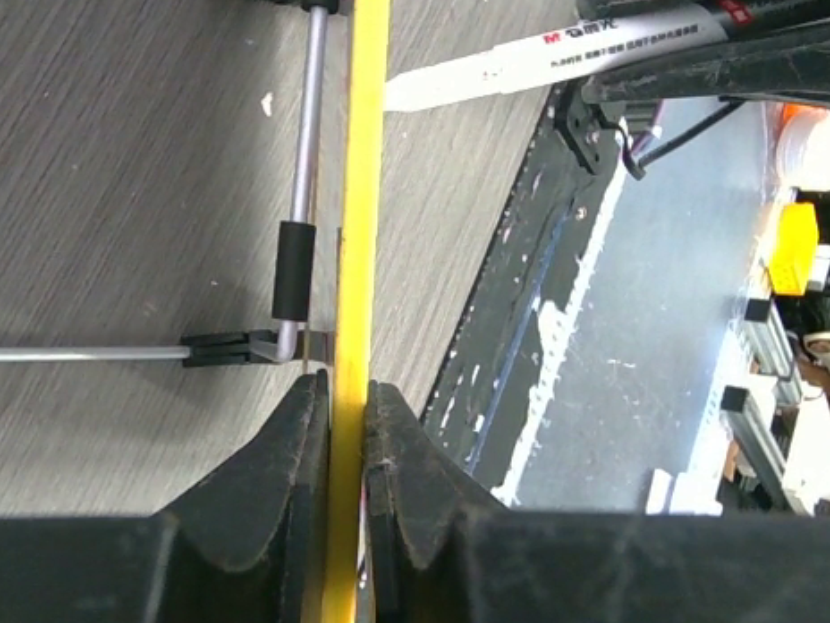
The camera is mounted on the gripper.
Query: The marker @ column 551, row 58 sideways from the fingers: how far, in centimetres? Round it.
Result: My estimate is 4 centimetres right.
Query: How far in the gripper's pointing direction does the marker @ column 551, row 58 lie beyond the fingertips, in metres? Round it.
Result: Close to 0.06 metres.
